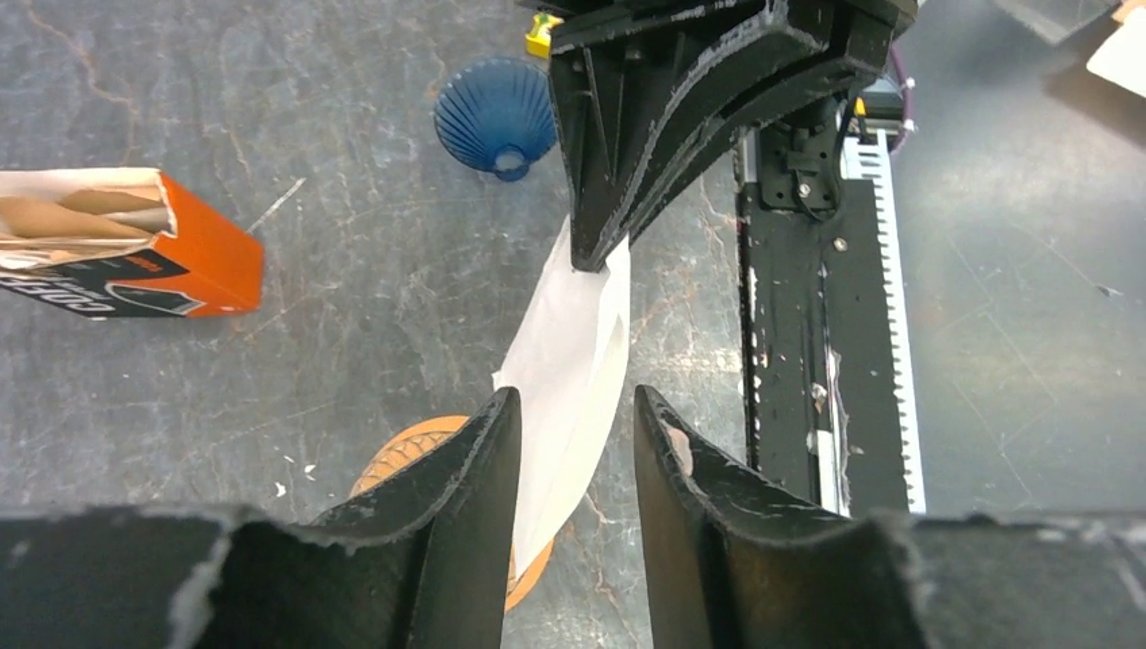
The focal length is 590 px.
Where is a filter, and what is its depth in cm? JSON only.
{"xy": [495, 125], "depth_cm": 45.6}
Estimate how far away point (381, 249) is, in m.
0.481
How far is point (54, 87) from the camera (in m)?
0.511
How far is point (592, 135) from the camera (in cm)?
21.0
